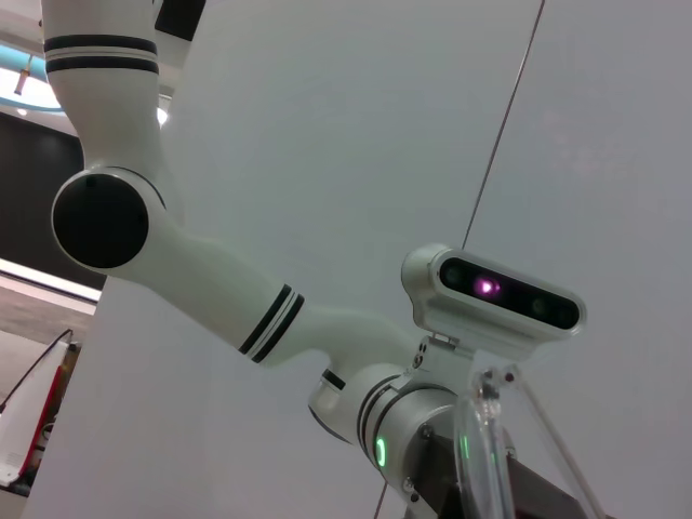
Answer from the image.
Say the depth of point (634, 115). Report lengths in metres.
0.763m

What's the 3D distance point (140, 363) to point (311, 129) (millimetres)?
336mm

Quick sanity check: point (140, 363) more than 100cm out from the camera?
no

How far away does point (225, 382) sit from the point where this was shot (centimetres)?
74.3cm

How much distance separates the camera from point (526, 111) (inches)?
30.3in

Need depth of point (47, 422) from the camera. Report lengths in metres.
2.497m

